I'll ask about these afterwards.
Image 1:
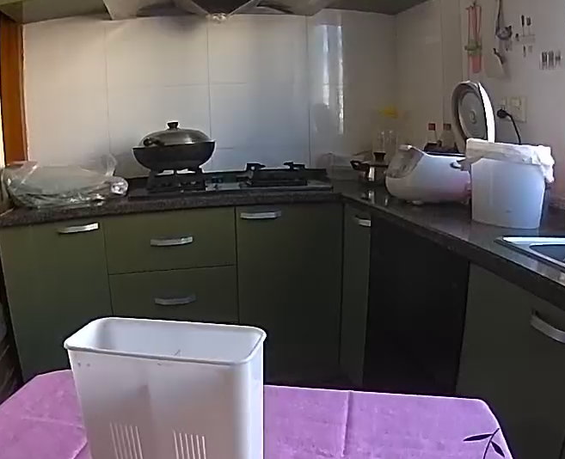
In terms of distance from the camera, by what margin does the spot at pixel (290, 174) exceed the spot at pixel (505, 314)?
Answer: About 120cm
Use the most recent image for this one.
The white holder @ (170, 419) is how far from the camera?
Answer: About 35cm
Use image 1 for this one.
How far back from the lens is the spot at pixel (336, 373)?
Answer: About 207cm
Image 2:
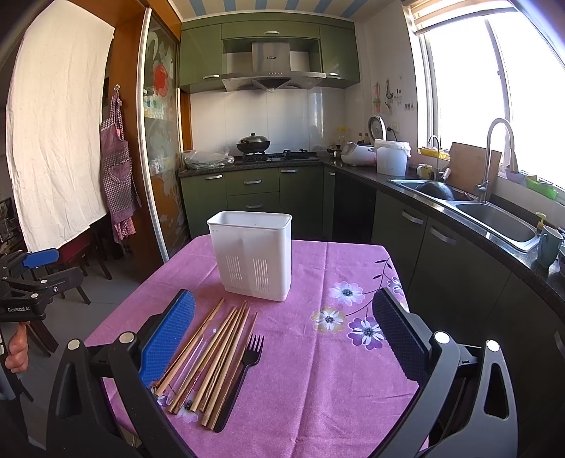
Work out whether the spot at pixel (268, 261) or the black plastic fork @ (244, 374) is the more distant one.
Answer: The spot at pixel (268, 261)
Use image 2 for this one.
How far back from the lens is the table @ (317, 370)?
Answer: About 26cm
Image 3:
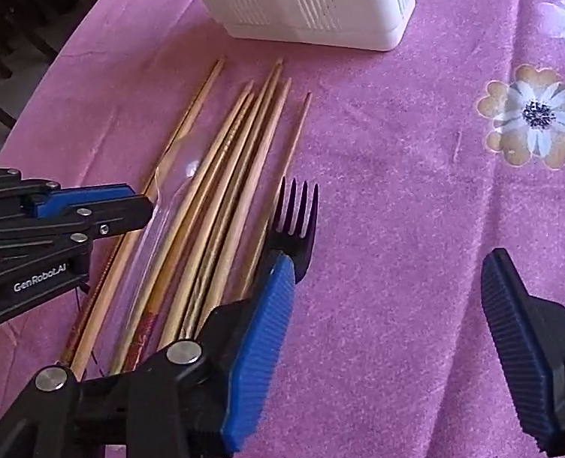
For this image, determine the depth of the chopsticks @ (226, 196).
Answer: About 26cm
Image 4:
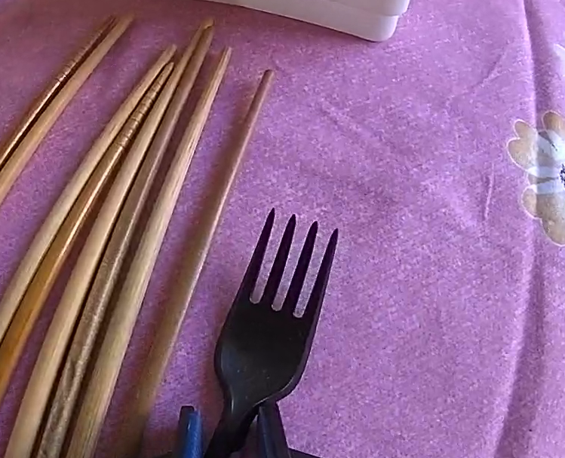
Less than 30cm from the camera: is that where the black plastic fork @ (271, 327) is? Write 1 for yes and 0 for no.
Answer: 1
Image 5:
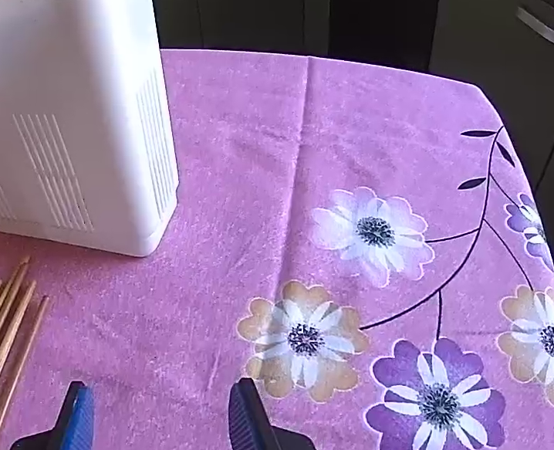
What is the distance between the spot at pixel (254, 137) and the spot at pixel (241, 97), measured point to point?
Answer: About 6cm
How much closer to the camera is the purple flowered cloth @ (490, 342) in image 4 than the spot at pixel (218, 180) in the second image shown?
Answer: 164cm
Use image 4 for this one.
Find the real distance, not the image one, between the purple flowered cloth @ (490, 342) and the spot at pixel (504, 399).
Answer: About 2cm
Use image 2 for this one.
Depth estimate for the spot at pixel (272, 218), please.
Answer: About 39cm
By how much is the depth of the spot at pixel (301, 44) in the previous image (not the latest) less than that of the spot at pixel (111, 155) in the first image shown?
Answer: 209cm
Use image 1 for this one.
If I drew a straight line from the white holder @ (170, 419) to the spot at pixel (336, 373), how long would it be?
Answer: About 180cm
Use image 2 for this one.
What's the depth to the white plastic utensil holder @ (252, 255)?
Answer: About 36cm
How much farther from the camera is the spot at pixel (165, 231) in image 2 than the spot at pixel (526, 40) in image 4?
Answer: 124cm
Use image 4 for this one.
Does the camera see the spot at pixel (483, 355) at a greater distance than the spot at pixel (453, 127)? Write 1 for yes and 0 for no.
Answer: 0
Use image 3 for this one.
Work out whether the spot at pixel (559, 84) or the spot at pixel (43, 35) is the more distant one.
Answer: The spot at pixel (43, 35)
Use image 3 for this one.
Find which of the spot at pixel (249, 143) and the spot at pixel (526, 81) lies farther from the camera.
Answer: The spot at pixel (249, 143)
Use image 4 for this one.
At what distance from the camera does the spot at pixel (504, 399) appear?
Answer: About 13cm
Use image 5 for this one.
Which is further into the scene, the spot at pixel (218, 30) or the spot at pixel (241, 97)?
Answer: The spot at pixel (218, 30)
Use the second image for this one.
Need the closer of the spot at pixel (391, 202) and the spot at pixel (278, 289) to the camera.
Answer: The spot at pixel (278, 289)
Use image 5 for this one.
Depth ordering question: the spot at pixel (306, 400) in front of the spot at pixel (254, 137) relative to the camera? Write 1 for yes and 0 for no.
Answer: 1
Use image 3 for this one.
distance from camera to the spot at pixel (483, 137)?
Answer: About 21cm
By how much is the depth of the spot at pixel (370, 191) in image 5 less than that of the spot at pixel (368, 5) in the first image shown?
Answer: 195cm
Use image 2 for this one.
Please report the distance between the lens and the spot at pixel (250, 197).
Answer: About 188cm
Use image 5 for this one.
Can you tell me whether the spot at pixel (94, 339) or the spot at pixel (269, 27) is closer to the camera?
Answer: The spot at pixel (94, 339)
